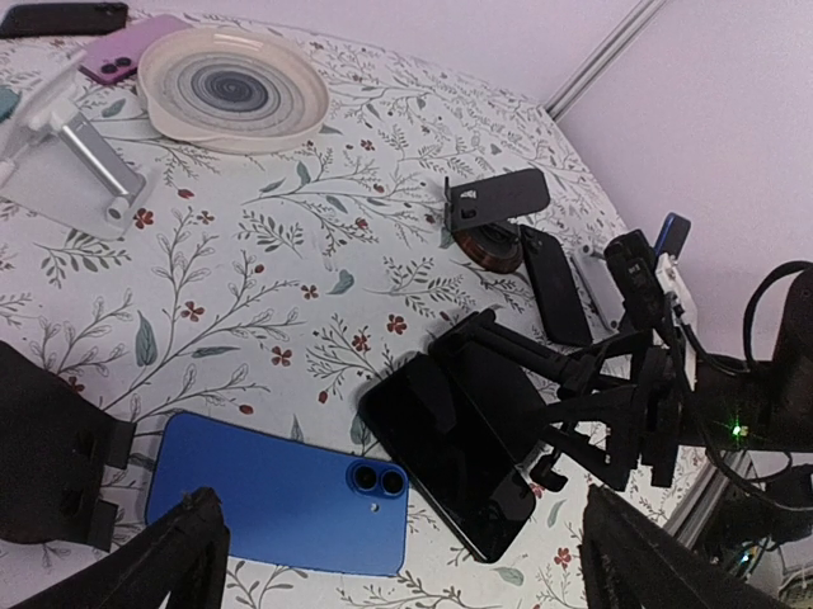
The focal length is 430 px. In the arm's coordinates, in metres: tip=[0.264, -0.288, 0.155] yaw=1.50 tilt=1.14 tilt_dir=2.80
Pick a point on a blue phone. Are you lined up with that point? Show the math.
Blue phone: at (306, 506)
Where the gripper would land if lowered vertically: (265, 536)
Offset right in the picture ≈ 0.022 m
Offset up in the picture ≈ 0.020 m
Picture right, in the arm's axes = (cos(yaw), sin(yaw)) = (cos(1.50), sin(1.50)) = (0.071, 0.997)
Picture up, in the arm's axes = (-sin(yaw), cos(yaw)) = (-0.997, 0.071)
Move = offset right × picture right + offset up × picture up = 0.022 × (0.071, 0.997) + 0.020 × (-0.997, 0.071) = (-0.018, 0.023) m
New position = tip + move = (0.264, -0.288) + (-0.018, 0.023) = (0.246, -0.265) m
Length of the move = √((-0.018)² + 0.023²) = 0.029 m
Lined up (within 0.02 m)? 0.029 ≥ 0.02, so no
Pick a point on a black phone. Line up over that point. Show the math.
Black phone: at (416, 411)
Where the gripper would land if lowered vertically: (265, 536)
Offset right in the picture ≈ 0.089 m
Offset up in the picture ≈ 0.089 m
Picture right, in the arm's axes = (cos(yaw), sin(yaw)) = (cos(1.50), sin(1.50)) = (0.071, 0.997)
Picture up, in the arm's axes = (-sin(yaw), cos(yaw)) = (-0.997, 0.071)
Move = offset right × picture right + offset up × picture up = 0.089 × (0.071, 0.997) + 0.089 × (-0.997, 0.071) = (-0.082, 0.095) m
New position = tip + move = (0.264, -0.288) + (-0.082, 0.095) = (0.182, -0.193) m
Length of the move = √((-0.082)² + 0.095²) = 0.125 m
Lined up before the move (within 0.02 m)? 0.125 ≥ 0.02, so no
